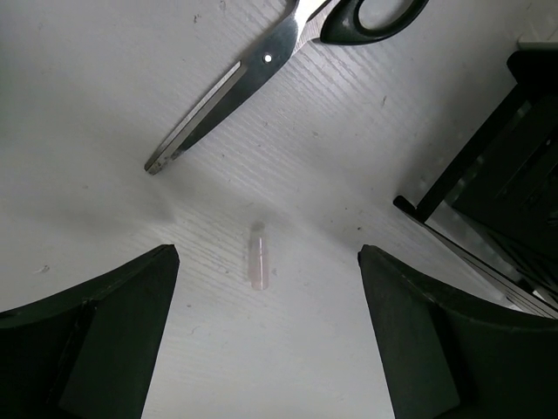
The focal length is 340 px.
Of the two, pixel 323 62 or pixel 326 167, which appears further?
pixel 326 167

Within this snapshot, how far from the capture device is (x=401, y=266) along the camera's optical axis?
4.46 inches

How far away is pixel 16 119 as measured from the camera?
0.418 feet

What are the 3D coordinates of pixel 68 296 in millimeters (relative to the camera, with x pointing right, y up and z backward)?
(-56, -22, -89)

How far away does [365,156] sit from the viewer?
184mm

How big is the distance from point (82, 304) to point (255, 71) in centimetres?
11.0

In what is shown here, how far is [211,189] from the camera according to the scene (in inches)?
6.46

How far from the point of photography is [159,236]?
16.5 cm

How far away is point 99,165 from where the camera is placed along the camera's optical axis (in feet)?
0.471

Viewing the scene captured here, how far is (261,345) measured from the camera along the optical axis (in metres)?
0.217

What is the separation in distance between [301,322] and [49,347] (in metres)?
0.169

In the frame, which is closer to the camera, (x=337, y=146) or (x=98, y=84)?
(x=98, y=84)

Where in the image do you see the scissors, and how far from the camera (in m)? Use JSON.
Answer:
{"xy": [262, 65], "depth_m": 0.144}

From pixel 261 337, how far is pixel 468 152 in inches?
6.61

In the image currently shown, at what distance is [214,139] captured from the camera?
155mm

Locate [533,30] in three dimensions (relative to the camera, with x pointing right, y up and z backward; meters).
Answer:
(0.138, 0.101, -0.185)

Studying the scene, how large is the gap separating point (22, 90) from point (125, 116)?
0.116 ft

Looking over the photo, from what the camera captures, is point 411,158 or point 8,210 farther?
point 411,158
